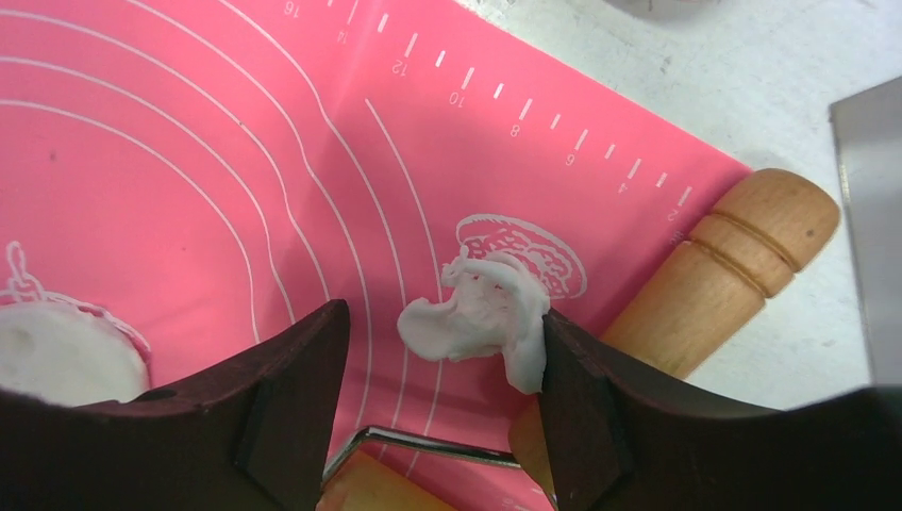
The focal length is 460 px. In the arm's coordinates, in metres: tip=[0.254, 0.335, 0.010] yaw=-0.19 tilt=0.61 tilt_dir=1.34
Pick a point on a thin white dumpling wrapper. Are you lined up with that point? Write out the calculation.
Thin white dumpling wrapper: pixel (483, 324)
Where the gripper would land if it went straight down: (438, 311)
Error right in the image ≈ 0.014 m
Error up in the image ≈ -0.001 m
Image right, in the arm's axes = (cos(yaw), sin(yaw)) = (cos(-0.19), sin(-0.19)) = (0.982, -0.189)
Image up, in the arm's axes = (-sin(yaw), cos(yaw)) = (0.189, 0.982)
Move = error right × image right + error up × image up = 0.014 × (0.982, -0.189) + (-0.001) × (0.189, 0.982) = (0.014, -0.004) m
Goal = tip + move = (0.254, 0.335) + (0.014, -0.004) = (0.268, 0.331) m
Distance to move = √(0.014² + (-0.004)²) = 0.015 m
Lined up (within 0.02 m)? 0.015 < 0.02, so yes
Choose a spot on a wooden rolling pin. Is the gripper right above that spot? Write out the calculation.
Wooden rolling pin: pixel (765, 231)
Where the gripper would land if it went straight down: (438, 311)
Error right in the image ≈ 0.087 m
Error up in the image ≈ 0.030 m
Image right, in the arm's axes = (cos(yaw), sin(yaw)) = (cos(-0.19), sin(-0.19)) = (0.982, -0.189)
Image up, in the arm's axes = (-sin(yaw), cos(yaw)) = (0.189, 0.982)
Move = error right × image right + error up × image up = 0.087 × (0.982, -0.189) + 0.030 × (0.189, 0.982) = (0.091, 0.013) m
Goal = tip + move = (0.254, 0.335) + (0.091, 0.013) = (0.345, 0.348) m
Distance to move = √(0.091² + 0.013²) = 0.092 m
Lined up (within 0.02 m)? 0.092 ≥ 0.02, so no
